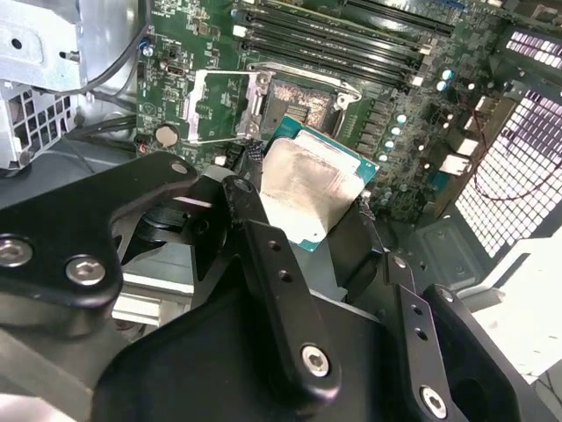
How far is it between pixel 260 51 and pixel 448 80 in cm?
16.2

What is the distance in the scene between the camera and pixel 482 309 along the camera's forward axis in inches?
9.83

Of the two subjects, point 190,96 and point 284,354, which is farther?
point 190,96

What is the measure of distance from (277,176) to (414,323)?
77mm

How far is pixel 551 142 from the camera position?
0.772 feet

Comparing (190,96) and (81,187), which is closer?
(81,187)

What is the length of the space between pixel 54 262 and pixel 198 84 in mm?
226

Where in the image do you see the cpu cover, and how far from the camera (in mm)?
[216, 105], 315 mm

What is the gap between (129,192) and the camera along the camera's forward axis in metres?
0.083

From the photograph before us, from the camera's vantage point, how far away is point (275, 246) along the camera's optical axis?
88 mm

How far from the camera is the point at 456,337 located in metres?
0.099

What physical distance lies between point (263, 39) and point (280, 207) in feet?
0.621

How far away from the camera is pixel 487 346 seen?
0.304ft

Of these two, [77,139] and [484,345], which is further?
[77,139]

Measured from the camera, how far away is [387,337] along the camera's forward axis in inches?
3.35

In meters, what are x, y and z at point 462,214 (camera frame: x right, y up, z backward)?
(0.166, -0.005, -0.314)

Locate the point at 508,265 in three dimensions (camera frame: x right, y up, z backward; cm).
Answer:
(16.1, -4.0, -24.2)

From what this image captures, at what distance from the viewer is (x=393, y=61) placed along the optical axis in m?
0.286
